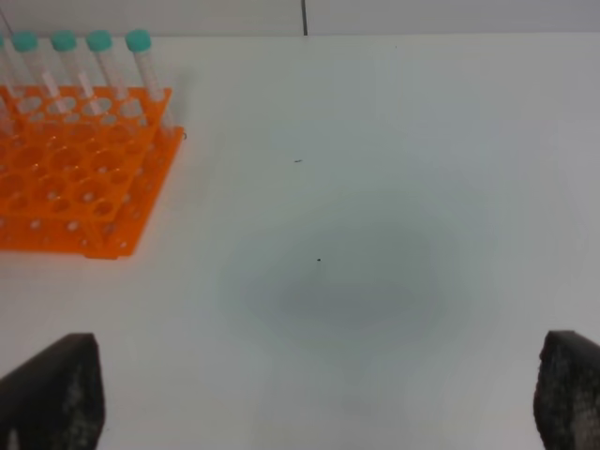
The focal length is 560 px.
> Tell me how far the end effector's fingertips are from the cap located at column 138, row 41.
Approximately 44 centimetres
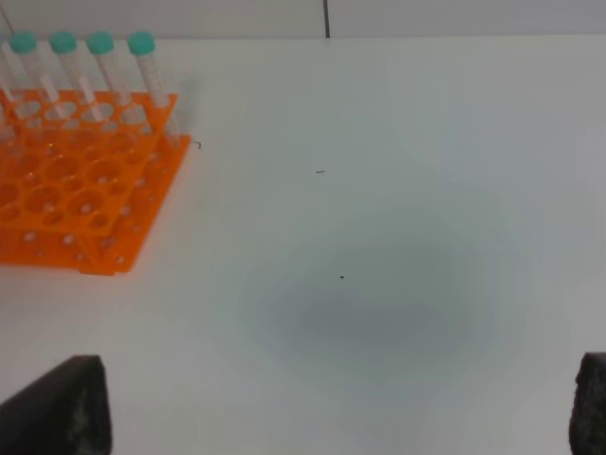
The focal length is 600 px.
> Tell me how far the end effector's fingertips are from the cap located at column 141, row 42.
Approximately 44 centimetres
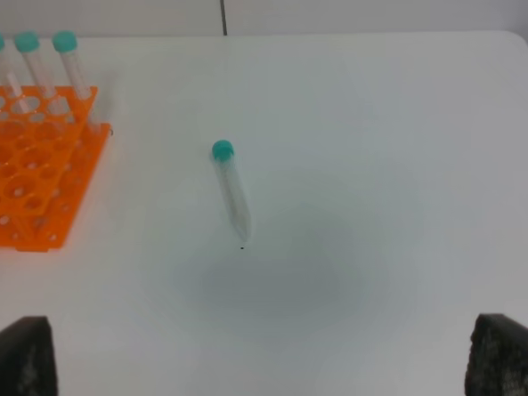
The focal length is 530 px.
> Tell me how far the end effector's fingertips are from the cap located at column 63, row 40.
Approximately 44 centimetres
